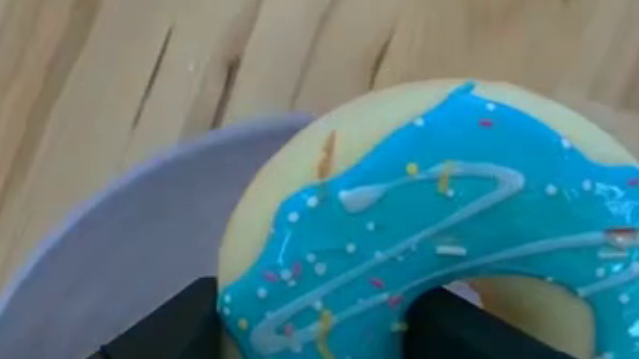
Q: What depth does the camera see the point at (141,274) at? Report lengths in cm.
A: 14.5 centimetres from the camera.
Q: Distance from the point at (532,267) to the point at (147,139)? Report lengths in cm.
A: Around 10.9 centimetres, point to point.
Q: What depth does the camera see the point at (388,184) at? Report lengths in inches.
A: Close to 3.4 inches.
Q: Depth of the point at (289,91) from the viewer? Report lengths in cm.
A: 16.1 centimetres, roughly.
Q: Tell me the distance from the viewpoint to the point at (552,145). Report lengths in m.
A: 0.089 metres from the camera.
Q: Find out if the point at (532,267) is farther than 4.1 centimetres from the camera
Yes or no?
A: yes
